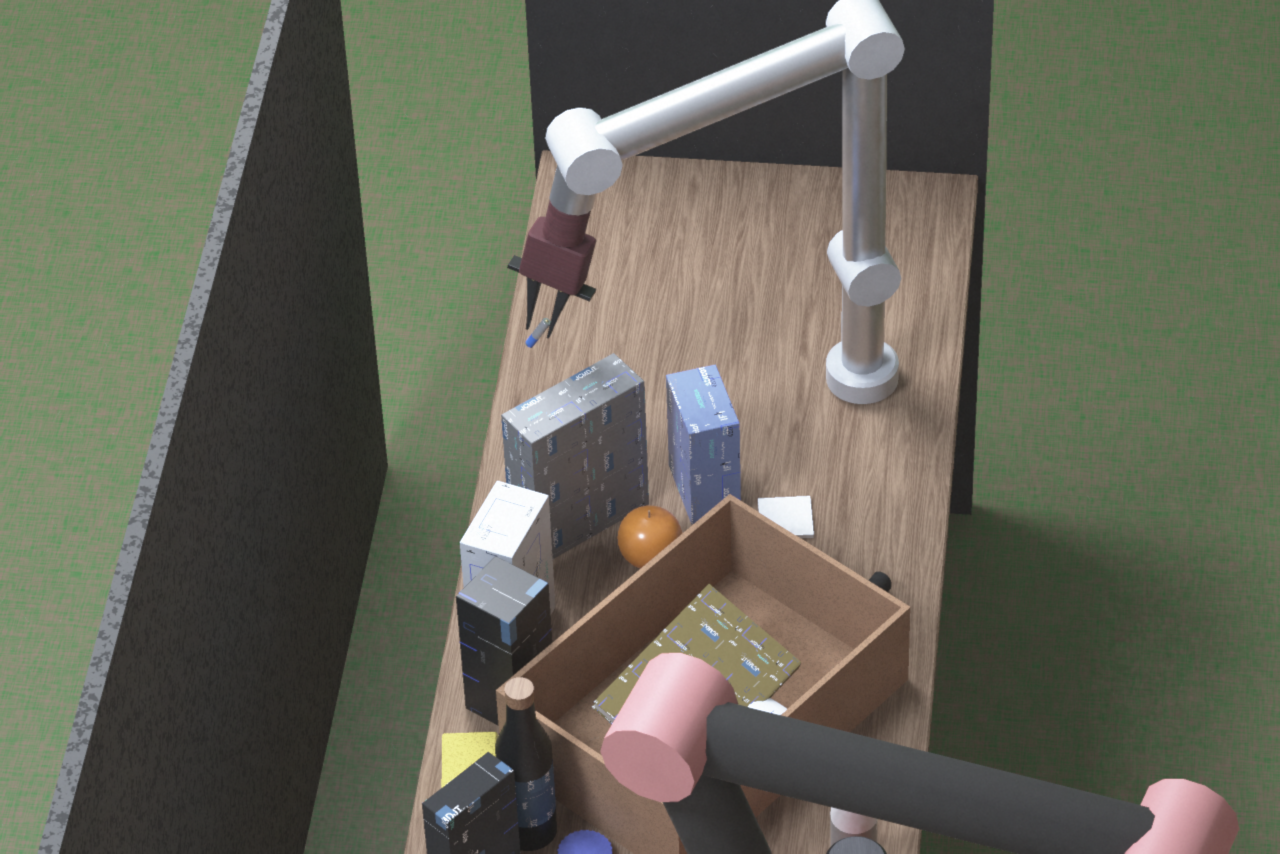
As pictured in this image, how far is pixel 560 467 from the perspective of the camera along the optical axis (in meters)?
4.65

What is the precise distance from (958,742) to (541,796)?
1.08 meters

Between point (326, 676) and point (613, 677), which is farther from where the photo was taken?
point (326, 676)

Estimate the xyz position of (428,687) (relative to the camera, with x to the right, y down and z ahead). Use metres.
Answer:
(-0.276, 0.340, 5.428)

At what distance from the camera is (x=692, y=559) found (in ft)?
15.20

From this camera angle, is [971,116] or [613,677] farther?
[971,116]

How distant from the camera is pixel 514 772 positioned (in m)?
4.36

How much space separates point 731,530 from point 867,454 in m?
0.25

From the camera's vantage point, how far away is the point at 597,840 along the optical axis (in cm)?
443.8

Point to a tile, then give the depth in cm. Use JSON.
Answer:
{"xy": [789, 514], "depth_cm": 477.4}

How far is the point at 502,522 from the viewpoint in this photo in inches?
178.47

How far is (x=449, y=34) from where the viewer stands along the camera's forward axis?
20.817 feet

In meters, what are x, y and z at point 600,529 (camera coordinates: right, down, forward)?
(-0.045, 0.117, 4.766)

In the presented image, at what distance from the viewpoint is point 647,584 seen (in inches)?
180.36

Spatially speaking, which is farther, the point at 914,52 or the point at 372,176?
the point at 372,176

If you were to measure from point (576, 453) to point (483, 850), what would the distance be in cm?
51.9

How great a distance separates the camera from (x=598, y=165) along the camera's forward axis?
4494 millimetres

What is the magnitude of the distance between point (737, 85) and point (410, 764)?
1219 mm
